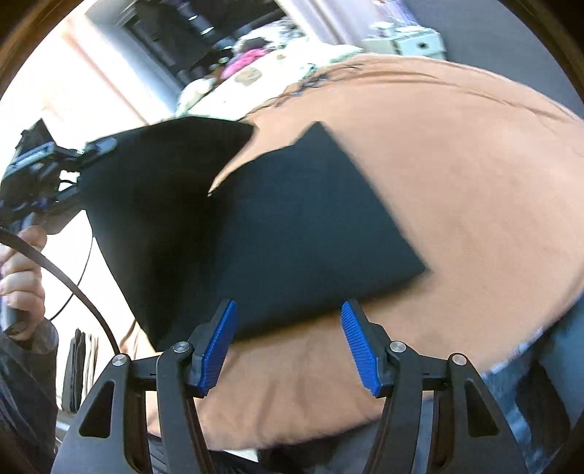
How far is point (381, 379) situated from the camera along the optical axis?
0.061 m

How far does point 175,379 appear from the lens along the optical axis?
0.056m

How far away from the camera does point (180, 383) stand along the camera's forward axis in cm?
5.5

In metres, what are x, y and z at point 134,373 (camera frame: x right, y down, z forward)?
(-0.056, 0.047, 0.059)

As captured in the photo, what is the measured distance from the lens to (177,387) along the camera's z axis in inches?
2.08

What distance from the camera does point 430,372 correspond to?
0.060m

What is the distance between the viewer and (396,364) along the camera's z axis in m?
0.065

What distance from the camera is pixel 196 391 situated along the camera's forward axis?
0.059m

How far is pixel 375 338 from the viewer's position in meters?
0.081

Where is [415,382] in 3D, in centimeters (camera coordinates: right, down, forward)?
(3.9, 4.3, 5.3)

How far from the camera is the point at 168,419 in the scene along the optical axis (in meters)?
0.040
